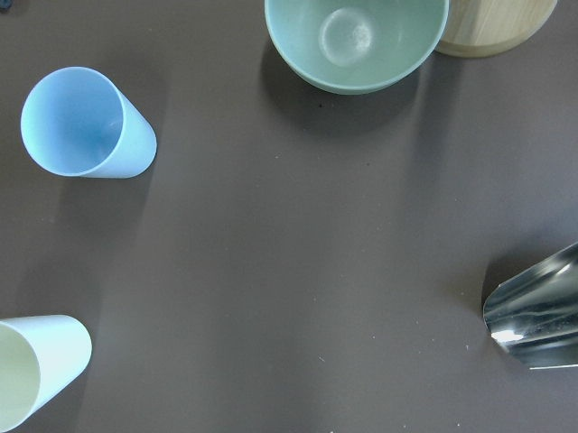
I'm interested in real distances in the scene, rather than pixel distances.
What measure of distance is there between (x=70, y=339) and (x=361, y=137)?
29.8cm

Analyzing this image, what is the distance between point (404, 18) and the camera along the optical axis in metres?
0.353

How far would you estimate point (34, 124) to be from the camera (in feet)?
0.996

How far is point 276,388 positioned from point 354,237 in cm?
14.7

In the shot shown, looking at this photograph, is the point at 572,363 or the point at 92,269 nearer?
the point at 572,363

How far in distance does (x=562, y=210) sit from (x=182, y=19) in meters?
0.376

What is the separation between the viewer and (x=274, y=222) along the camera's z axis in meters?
0.368

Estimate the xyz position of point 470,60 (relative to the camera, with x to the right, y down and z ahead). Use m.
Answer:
(0.158, -0.135, 0.364)

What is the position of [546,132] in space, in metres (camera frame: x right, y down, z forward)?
(0.221, -0.071, 0.356)

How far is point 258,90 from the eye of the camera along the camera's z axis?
1.234 feet

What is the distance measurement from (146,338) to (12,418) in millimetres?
109

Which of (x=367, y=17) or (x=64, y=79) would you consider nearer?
(x=64, y=79)

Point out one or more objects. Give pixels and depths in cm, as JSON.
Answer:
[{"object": "metal scoop", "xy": [537, 315], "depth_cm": 33.4}]

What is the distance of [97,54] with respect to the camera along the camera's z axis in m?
0.389

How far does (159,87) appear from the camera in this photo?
383 mm

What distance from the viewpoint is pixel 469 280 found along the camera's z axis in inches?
13.92

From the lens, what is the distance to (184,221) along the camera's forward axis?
0.374 meters
